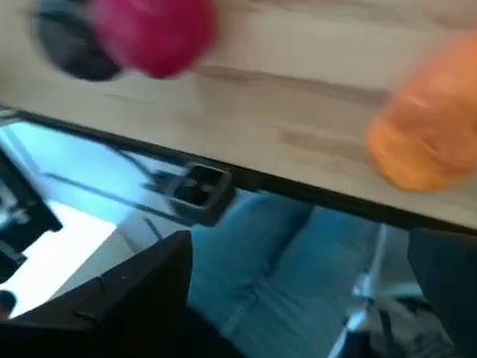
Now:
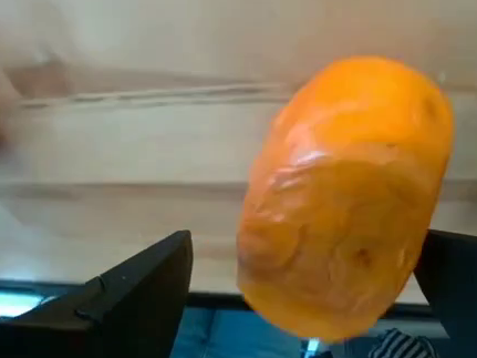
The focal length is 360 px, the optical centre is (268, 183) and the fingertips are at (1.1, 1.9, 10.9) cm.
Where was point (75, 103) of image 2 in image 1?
[282, 11]
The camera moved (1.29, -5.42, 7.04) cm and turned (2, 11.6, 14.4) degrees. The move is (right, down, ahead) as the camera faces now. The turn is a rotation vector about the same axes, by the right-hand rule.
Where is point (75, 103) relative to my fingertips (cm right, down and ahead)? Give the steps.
Match in image 1: (282, 11)
Lens distortion: small
Corrected for the turn = (282, 11) rotated by (-2, -11.6, -14.4) degrees = (167, 33)
Shift in x = 167 - 75 = 92 px
Pixels from centre = 167 - 268 = -101 px
Depth = (focal length · move right - pixels from centre · move ahead) / shift = (360 · 1.29 - (-101) · 7.04) / 92 = (464.4 - (-711.04)) / 92 = 1175.44 / 92 = 12.8 cm
Right of the camera = (x - centre x) · depth / focal length = (75 - 268) · 12.8 / 360 = -6.9 cm
Down from the camera = (y - centre y) · depth / focal length = (103 - 183) · 12.8 / 360 = -2.8 cm
Offset = (right, down, depth) - fingertips = (-6.9, -2.8, 12.8) - (1.1, 1.9, 10.9) = (-8.0, -4.7, 1.9) cm
Between the fingers? no
